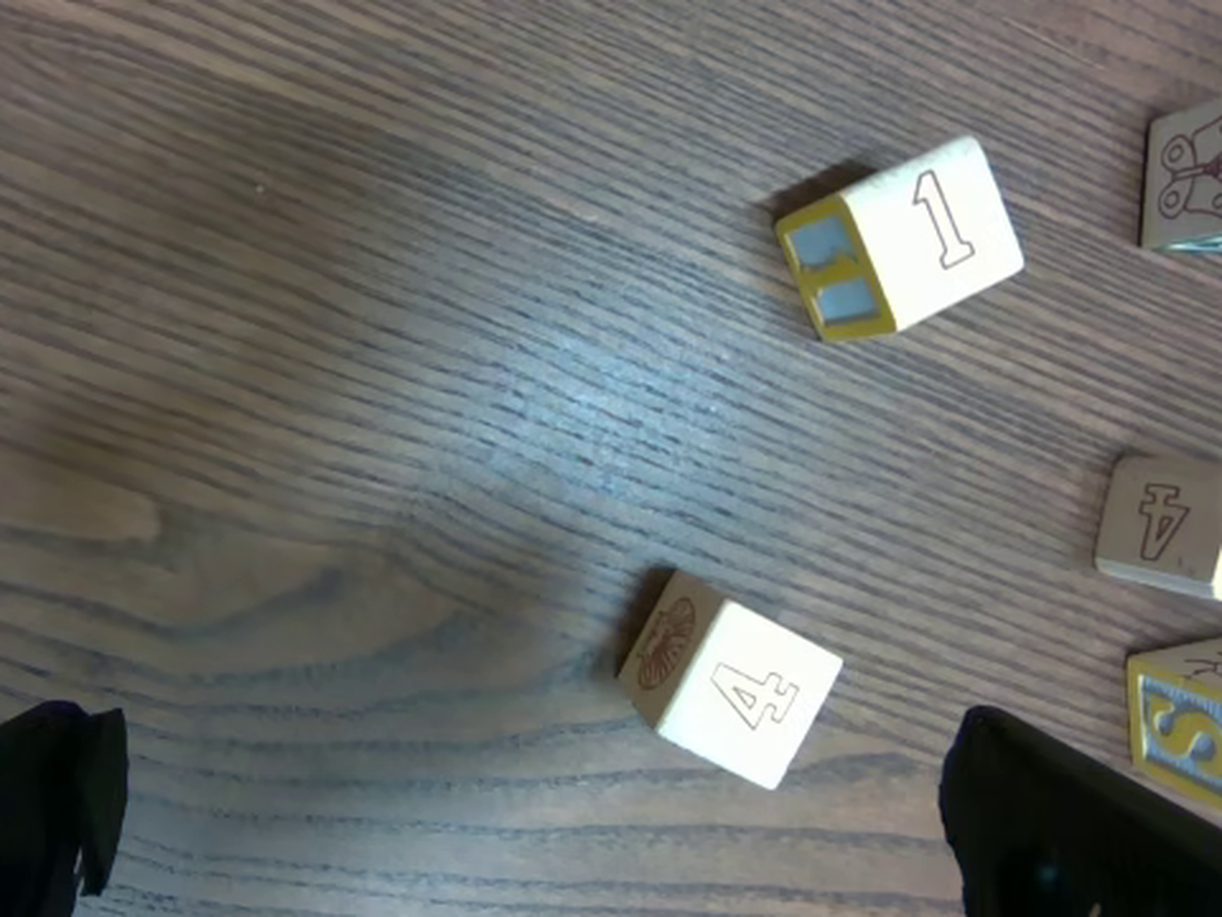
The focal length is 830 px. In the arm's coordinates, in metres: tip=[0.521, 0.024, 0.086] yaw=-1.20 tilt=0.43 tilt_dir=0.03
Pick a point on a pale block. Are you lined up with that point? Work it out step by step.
Pale block: pixel (729, 678)
Where the gripper would land: (436, 594)
Error right in the picture ≈ 0.055 m
Error up in the picture ≈ -0.012 m
Picture right, in the arm's axes = (cos(yaw), sin(yaw)) = (cos(-1.20), sin(-1.20)) = (0.362, -0.932)
Picture up, in the arm's axes = (-sin(yaw), cos(yaw)) = (0.932, 0.362)
Move = error right × picture right + error up × picture up = 0.055 × (0.362, -0.932) + (-0.012) × (0.932, 0.362) = (0.009, -0.056) m
New position = tip + move = (0.521, 0.024) + (0.009, -0.056) = (0.530, -0.032) m
Length of the move = √(0.009² + (-0.056)²) = 0.057 m
Lined up (within 0.02 m)? 0.057 ≥ 0.02, so no
